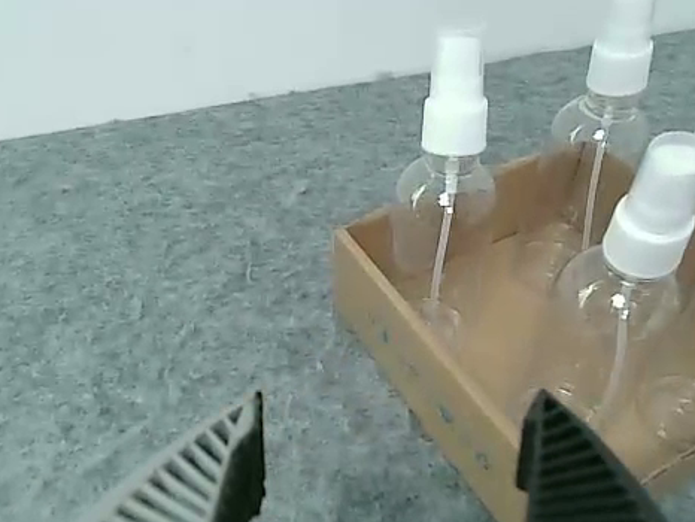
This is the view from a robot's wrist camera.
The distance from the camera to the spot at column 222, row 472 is 9.9 cm.
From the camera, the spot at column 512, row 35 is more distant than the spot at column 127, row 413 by 24.1 cm.
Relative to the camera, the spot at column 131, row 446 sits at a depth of 24.6 cm.
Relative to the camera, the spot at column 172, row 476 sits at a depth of 9.8 cm.
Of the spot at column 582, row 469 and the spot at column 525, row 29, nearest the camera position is the spot at column 582, row 469.
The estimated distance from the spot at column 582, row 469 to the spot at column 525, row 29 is 44.6 cm.
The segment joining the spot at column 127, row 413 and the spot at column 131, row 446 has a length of 1.5 cm.
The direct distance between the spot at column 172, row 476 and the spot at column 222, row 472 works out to 0.7 cm.
